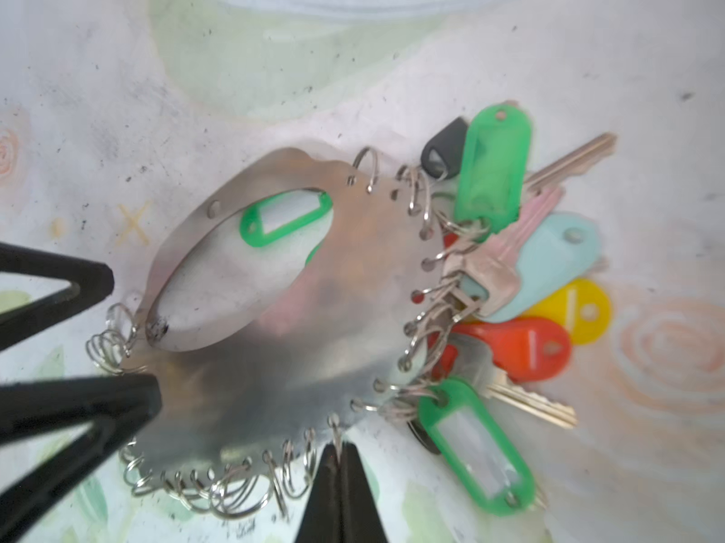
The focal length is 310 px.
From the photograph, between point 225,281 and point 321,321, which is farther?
point 225,281

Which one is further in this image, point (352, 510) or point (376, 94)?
point (376, 94)

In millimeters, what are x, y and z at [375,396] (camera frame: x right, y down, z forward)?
(4, 42, 107)

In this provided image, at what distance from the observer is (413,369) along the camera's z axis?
0.106 metres

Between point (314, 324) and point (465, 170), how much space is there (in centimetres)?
8.6

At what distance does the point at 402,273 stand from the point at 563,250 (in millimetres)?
63

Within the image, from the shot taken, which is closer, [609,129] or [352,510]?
[352,510]

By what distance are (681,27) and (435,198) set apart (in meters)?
0.100

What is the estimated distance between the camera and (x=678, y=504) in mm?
106

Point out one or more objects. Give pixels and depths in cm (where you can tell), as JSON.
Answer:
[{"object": "keys", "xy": [485, 270], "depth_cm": 12.3}, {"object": "split ring", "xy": [335, 426]}]

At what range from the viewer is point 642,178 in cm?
12.1

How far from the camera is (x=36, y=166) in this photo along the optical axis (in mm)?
194

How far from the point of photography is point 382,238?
11.8 cm

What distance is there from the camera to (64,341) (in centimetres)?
17.1

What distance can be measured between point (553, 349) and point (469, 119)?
9.3 centimetres

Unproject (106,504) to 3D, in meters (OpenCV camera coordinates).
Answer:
(-0.141, 0.120, 0.151)

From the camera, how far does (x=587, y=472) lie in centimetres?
11.2

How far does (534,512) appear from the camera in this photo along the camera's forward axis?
11.3 centimetres
